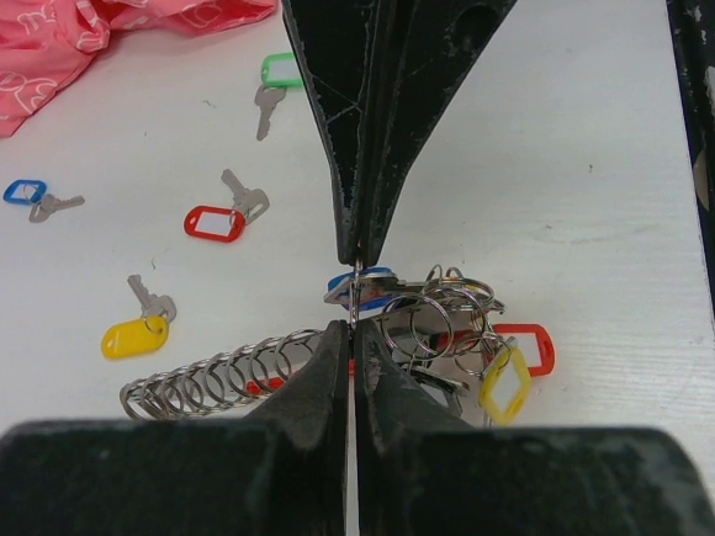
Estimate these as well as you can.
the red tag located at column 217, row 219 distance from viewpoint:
309mm
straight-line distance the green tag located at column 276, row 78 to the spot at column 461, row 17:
284mm
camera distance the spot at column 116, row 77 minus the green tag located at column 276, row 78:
85mm
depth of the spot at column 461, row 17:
85mm
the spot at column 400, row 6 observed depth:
84mm
